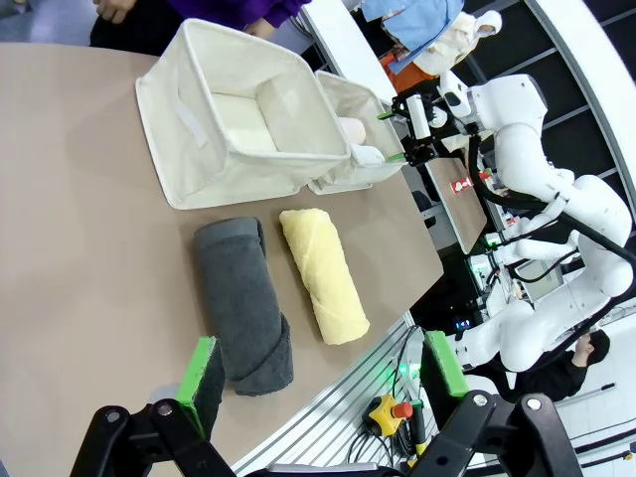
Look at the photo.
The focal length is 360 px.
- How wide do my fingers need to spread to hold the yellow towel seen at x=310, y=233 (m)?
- ~0.069 metres
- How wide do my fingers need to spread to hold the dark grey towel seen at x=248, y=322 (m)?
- ~0.083 metres
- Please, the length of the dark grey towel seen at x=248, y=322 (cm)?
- ~20.0 centimetres
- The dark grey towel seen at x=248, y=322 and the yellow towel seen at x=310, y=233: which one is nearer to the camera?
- the dark grey towel
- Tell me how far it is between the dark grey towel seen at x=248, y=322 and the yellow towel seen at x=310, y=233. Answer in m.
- ~0.203 metres
